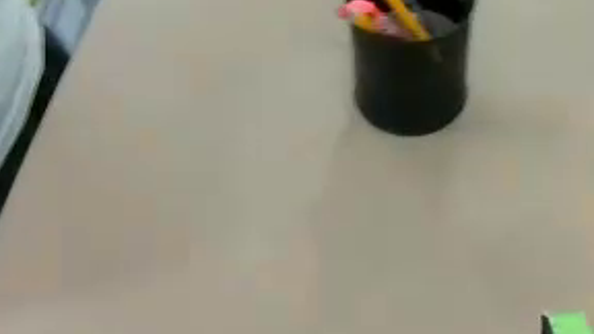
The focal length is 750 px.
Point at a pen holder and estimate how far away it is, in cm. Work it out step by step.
Location: (411, 87)
Edges: (352, 36), (467, 48)
Size in the image = sqrt((467 - 352)^2 + (48 - 36)^2) = 116 px
True size ≈ 7.3 cm
Depth = focal length * true size / size in the image = 750 * 7.3 / 116 = 47.2 cm
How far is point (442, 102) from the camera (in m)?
0.49
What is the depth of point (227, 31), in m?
0.59
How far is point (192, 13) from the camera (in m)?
0.61
